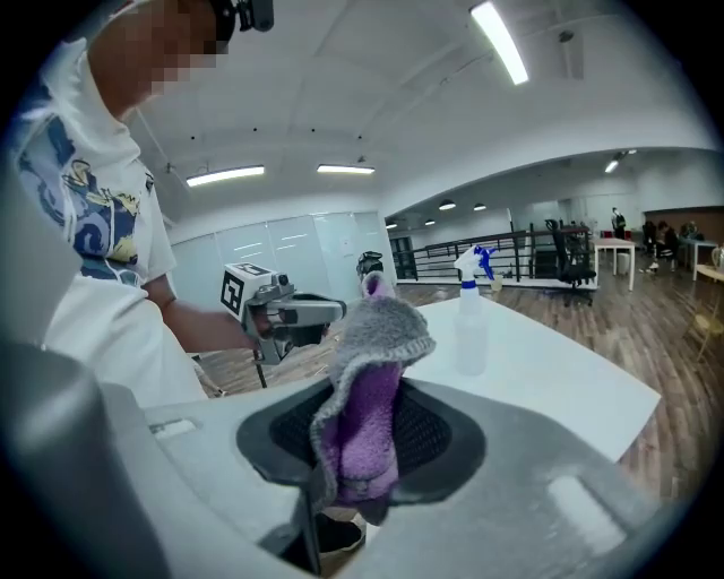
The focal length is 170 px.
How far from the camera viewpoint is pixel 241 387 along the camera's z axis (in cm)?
150.6

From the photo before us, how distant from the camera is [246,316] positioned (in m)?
0.199

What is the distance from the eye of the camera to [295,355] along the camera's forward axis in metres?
2.057

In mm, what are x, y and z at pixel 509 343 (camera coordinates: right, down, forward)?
(424, 153, 407)

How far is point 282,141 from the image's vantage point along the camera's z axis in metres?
2.230

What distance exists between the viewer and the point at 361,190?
402.9 centimetres

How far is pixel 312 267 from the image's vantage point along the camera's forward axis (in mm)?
3522

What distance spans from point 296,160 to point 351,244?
220.1cm

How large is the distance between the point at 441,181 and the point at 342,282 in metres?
3.035

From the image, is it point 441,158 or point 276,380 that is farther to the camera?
point 441,158

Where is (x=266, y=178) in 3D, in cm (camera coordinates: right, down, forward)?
(-204.1, -232.4, 284.0)

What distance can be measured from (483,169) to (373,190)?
275.6 centimetres

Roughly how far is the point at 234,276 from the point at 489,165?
365.3cm

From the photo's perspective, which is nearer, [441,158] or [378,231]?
[441,158]

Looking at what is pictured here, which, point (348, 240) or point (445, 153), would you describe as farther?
point (348, 240)

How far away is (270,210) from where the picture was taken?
3000mm

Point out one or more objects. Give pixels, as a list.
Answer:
- cloth [372, 338]

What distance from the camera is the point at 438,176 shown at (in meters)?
2.944
